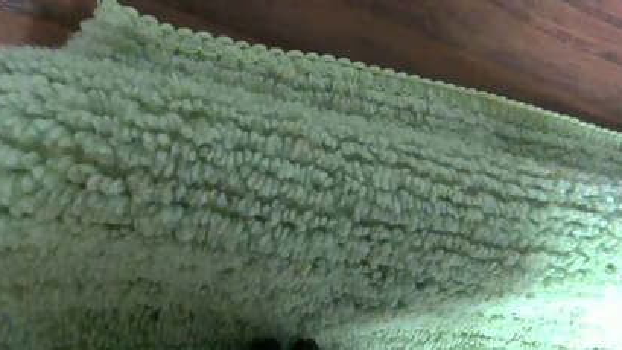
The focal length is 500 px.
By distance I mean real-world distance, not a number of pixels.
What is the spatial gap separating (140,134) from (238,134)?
15 mm

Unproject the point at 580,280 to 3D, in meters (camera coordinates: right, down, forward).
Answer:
(0.059, 0.023, 0.111)

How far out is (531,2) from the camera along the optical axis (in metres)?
0.12

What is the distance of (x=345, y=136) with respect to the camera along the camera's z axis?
0.287 feet

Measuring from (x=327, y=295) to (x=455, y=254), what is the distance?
1.03 inches

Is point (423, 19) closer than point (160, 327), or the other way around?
point (160, 327)

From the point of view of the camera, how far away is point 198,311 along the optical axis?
8.4cm

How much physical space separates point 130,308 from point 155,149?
0.03m

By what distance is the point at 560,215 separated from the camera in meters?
0.10

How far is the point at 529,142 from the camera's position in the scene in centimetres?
11.3

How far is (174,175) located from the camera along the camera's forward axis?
0.07m

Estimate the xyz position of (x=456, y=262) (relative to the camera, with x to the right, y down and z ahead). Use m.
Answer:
(0.028, 0.017, 0.096)

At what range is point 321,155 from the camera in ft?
0.28

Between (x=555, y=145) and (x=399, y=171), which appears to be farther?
(x=555, y=145)

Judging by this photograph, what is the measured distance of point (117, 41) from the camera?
0.257 ft

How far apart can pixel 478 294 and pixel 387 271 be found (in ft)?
0.07

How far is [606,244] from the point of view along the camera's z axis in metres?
0.11

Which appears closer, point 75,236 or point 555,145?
point 75,236

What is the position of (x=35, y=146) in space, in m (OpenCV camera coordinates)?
(-0.038, -0.004, 0.066)

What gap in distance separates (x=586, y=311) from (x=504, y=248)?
1.35 inches
